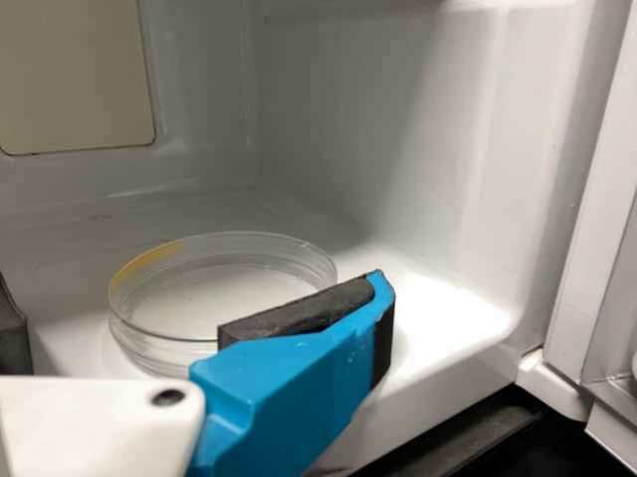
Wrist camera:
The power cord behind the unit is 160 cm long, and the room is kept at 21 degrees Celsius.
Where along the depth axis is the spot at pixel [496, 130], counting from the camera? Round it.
17 cm
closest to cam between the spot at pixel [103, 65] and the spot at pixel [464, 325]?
The spot at pixel [464, 325]
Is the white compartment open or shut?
Open
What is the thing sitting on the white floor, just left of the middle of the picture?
It is a clear, round, shallow dish that looks like a petri dish.
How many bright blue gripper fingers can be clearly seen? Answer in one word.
One
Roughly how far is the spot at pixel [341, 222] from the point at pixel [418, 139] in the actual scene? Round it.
9 cm
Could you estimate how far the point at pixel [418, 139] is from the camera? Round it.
21 cm
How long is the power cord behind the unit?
160 cm
